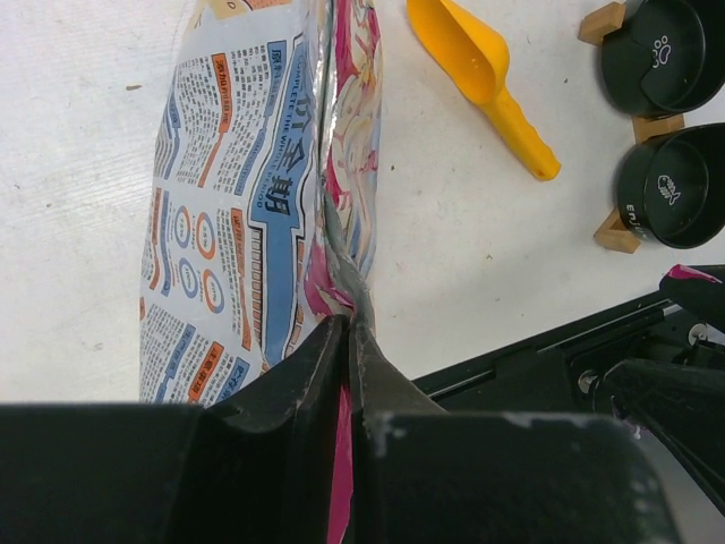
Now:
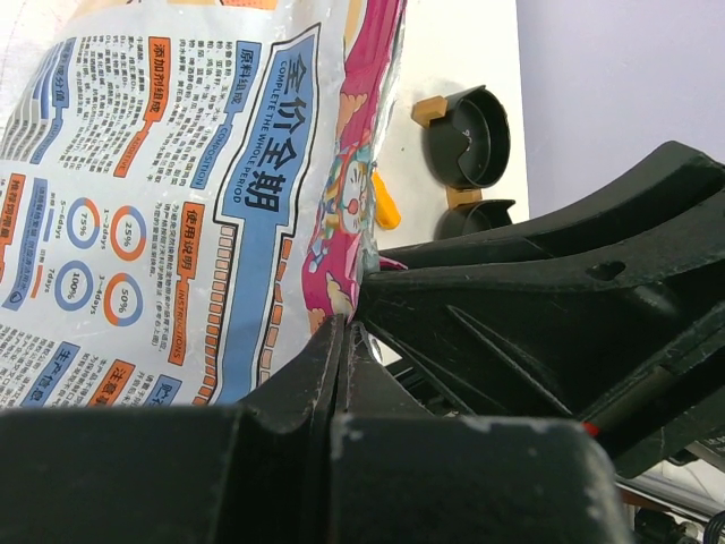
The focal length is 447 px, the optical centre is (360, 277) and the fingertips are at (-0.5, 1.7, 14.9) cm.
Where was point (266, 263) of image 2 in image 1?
[288, 264]
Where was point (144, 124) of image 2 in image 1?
[219, 135]
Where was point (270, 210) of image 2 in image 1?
[283, 213]
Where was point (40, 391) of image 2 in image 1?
[174, 362]
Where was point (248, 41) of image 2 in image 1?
[275, 41]
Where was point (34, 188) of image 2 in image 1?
[164, 199]
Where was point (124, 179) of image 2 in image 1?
[202, 189]
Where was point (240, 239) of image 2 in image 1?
[265, 242]
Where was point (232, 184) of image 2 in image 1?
[258, 190]
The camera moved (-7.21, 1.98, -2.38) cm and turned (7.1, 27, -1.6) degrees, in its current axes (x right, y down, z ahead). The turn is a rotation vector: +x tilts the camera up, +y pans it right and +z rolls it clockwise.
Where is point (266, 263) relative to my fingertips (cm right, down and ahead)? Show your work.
Same point in image 1: (288, 264)
Lens distortion: small
Corrected for the turn = (288, 264) rotated by (-7.1, -27, 1.6) degrees = (32, 318)
Shift in x = 32 - 266 = -234 px
Pixels from centre = 32 - 360 = -328 px
Depth = (focal length * move right - pixels from centre * move ahead) / shift = (447 * (-7.21) - (-328) * (-2.38)) / (-234) = (-3222.87 - 780.64) / (-234) = -4003.51 / (-234) = 17.1 cm
Right of the camera = (x - centre x) * depth / focal length = (266 - 360) * 17.1 / 447 = -3.6 cm
Down from the camera = (y - centre y) * depth / focal length = (263 - 277) * 17.1 / 447 = -0.5 cm
Offset = (right, down, depth) - fingertips = (-3.6, -0.5, 17.1) - (-0.5, 1.7, 14.9) = (-3.1, -2.2, 2.2) cm
Between the fingers? no
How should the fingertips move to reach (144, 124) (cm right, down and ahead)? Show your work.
Same point in image 1: (219, 135)
Lens distortion: small
Corrected for the turn = (219, 135) rotated by (-7.1, -27, 1.6) degrees = (-61, 151)
Shift in x = -61 - 144 = -205 px
Pixels from centre = -61 - 360 = -421 px
Depth = (focal length * move right - pixels from centre * move ahead) / shift = (447 * (-7.21) - (-421) * (-2.38)) / (-205) = (-3222.87 - 1001.98) / (-205) = -4224.85 / (-205) = 20.6 cm
Right of the camera ~ -10.1 cm
Down from the camera ~ -7.1 cm
Offset = (right, down, depth) - fingertips = (-10.1, -7.1, 20.6) - (-0.5, 1.7, 14.9) = (-9.6, -8.8, 5.7) cm
Between the fingers? no
